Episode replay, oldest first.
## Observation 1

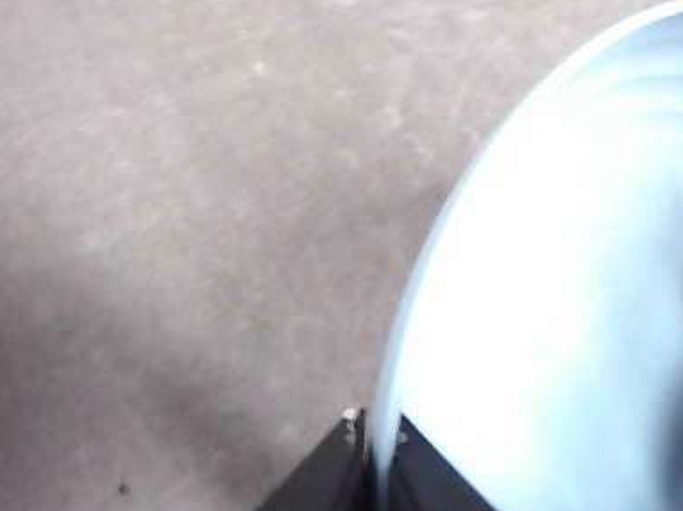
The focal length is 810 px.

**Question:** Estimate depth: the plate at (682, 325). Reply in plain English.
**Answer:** Relative to the camera, the plate at (682, 325) sits at a depth of 17.8 centimeters.

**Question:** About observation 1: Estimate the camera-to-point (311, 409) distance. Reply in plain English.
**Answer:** Measured from the camera, point (311, 409) is 32.9 centimeters away.

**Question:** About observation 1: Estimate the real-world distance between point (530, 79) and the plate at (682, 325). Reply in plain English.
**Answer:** A straight line from point (530, 79) to the plate at (682, 325) would be 31.0 centimeters long.

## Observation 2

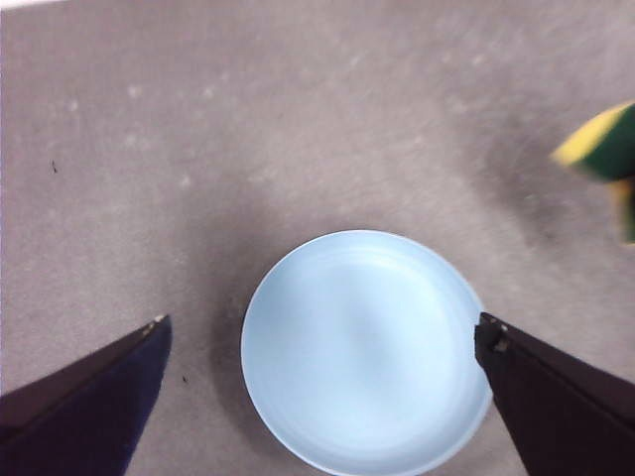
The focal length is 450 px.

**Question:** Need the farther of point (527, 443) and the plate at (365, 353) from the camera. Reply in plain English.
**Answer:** In terms of distance to the camera, between point (527, 443) and the plate at (365, 353) the larger belongs to the plate at (365, 353).

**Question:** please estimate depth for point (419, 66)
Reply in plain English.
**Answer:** Seen from the camera, point (419, 66) lies at a depth of 57.0 centimeters.

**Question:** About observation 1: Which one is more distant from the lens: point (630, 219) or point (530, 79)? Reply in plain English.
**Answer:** Comparing how far point (630, 219) and point (530, 79) are from the camera, the farther is point (530, 79).

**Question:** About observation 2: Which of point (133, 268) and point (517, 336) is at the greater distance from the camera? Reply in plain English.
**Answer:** Depth comparison of point (133, 268) and point (517, 336): the farther is point (133, 268).

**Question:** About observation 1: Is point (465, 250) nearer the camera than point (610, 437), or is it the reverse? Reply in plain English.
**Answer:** Depth-wise, of point (465, 250) and point (610, 437), the nearer is point (465, 250).

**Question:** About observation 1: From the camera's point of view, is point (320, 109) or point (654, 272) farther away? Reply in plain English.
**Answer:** Of the pair point (654, 272) and point (320, 109), the one farther out is point (320, 109).

